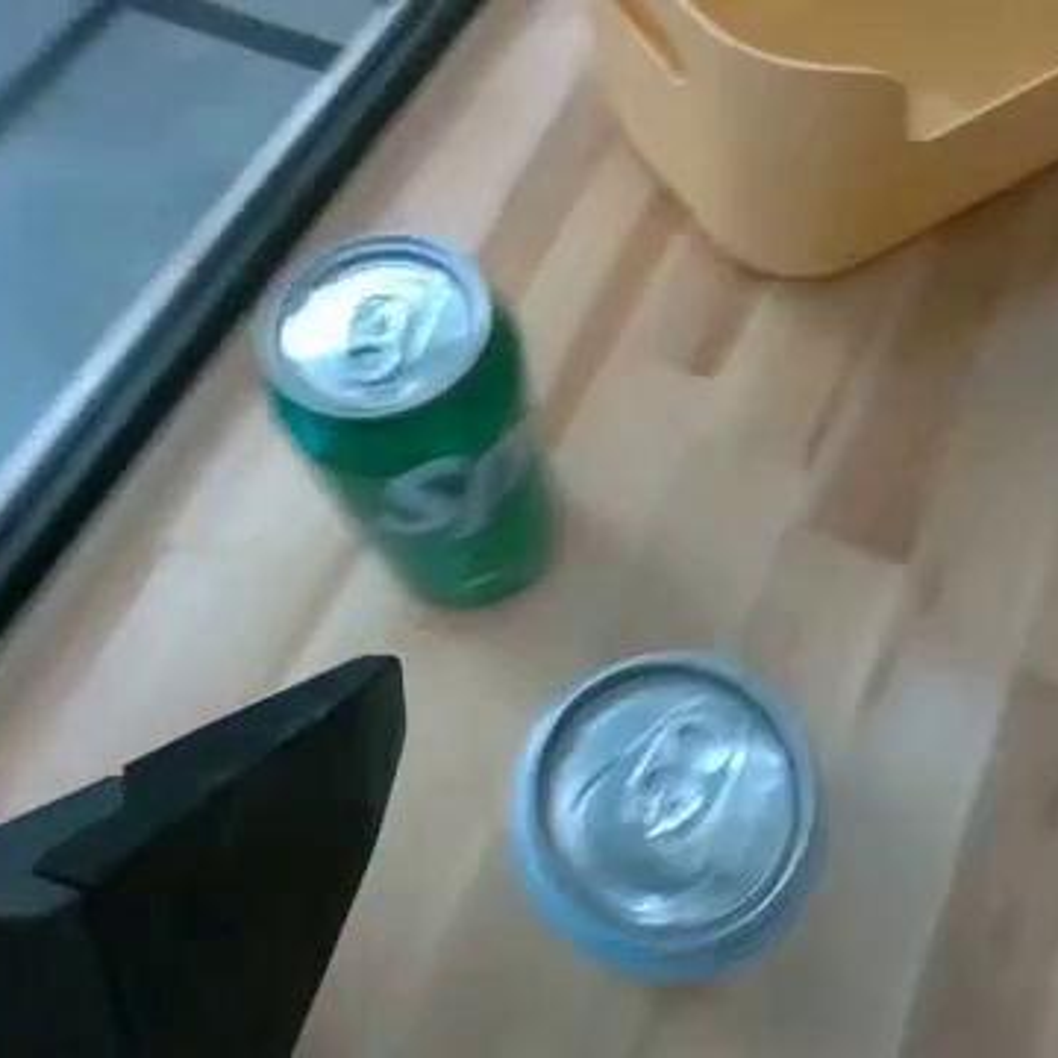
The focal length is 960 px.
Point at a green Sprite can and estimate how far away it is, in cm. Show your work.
Location: (409, 418)
Edge pixels: (296, 447), (526, 401)
Apparent span = √((526 - 296)² + (447 - 401)²) = 235 px
Real span ≈ 5.7 cm
Depth = focal length × real span / apparent span = 960 × 5.7 / 235 = 23.3 cm
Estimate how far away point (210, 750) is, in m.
0.08
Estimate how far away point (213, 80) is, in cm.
165.6
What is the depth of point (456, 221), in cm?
39.7
